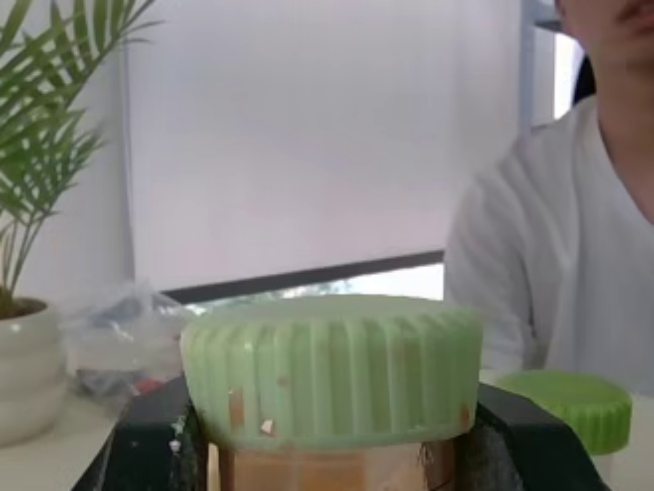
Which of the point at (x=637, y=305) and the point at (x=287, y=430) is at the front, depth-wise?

The point at (x=287, y=430)

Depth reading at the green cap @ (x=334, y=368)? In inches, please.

2.9 inches

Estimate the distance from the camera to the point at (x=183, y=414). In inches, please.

3.2 inches

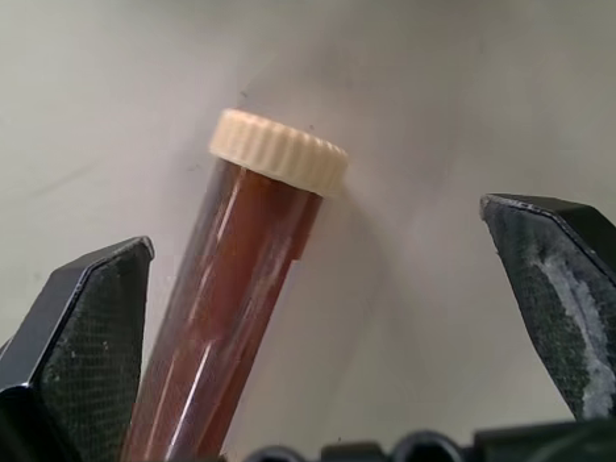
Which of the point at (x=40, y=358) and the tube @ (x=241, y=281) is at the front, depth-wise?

The point at (x=40, y=358)

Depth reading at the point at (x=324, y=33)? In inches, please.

5.5 inches

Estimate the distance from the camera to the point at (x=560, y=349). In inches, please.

3.2 inches

